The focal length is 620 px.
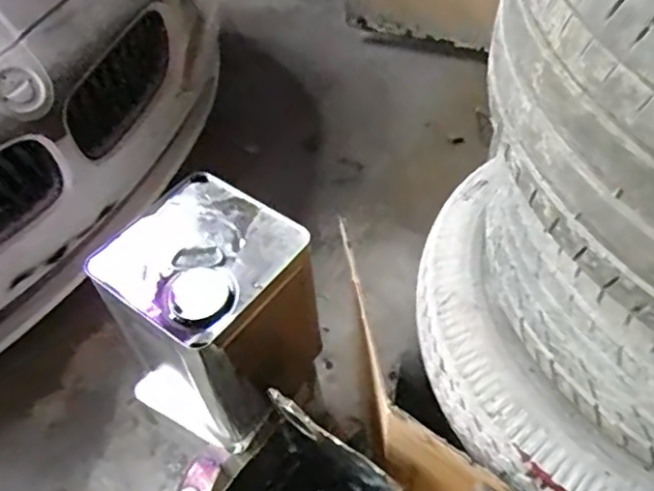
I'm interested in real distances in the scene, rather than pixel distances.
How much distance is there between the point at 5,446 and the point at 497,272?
4.111 ft

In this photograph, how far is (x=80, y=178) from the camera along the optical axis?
1.231 m

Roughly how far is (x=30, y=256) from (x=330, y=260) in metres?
0.718

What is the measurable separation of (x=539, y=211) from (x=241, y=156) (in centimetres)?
145.1

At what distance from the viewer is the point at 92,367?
1463mm

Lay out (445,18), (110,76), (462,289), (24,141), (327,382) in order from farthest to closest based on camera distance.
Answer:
(445,18) > (327,382) > (110,76) > (24,141) > (462,289)

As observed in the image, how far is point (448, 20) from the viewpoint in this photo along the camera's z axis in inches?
82.79

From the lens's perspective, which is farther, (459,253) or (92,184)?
(92,184)

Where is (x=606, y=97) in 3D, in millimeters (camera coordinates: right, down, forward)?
(188, -100, 417)

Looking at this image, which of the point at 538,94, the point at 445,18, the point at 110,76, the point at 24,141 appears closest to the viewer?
the point at 538,94

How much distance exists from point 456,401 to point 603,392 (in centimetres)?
17.2

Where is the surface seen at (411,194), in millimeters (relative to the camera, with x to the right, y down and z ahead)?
(245, -147, 1797)

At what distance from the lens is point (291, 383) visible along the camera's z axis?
1.108m

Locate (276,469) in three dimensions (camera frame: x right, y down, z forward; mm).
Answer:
(-95, 419, 1162)

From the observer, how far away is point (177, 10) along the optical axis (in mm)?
1404

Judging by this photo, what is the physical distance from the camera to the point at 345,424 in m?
1.362

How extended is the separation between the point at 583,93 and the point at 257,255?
53.0 centimetres

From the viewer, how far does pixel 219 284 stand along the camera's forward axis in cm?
83.7

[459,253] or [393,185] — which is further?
[393,185]

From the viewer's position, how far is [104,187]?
130.3 cm

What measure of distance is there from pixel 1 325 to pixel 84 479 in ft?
1.277

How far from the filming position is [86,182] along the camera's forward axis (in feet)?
4.098

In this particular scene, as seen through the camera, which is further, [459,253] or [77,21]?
[77,21]
